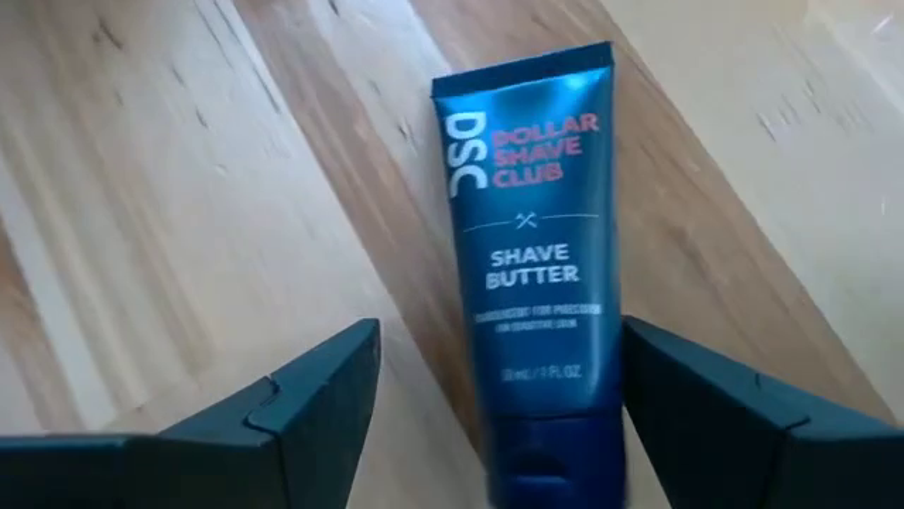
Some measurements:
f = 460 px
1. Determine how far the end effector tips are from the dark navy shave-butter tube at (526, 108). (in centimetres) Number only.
5.1
